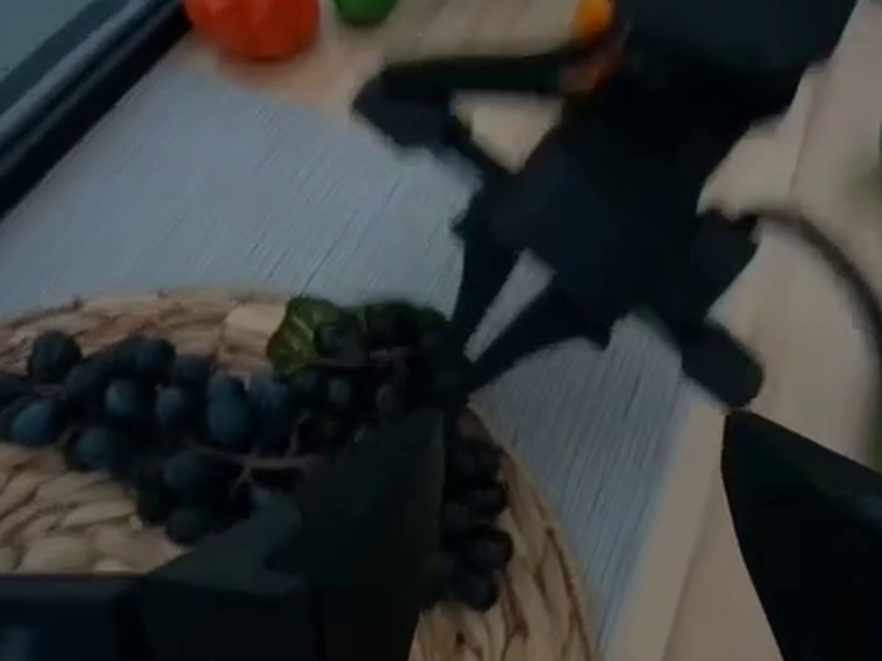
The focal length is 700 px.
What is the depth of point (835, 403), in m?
0.35
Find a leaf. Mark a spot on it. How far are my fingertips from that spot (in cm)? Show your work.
Where the fingertips would meet: at (594, 448), depth ~ 11.0 cm
Leaf: at (293, 356), depth ~ 28.2 cm
Forward = object depth - fingertip depth = 28.2 - 11.0 = 17.2 cm
Right of the fingertips ~ -10.6 cm
Down from the fingertips ~ -0.7 cm
Straight-line distance = sqrt(forward**2 + right**2 + down**2) = sqrt(17.2**2 + (-10.6)**2 + (-0.7)**2) = 20.2 cm
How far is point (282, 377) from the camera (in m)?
0.28
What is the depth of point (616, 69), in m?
0.22
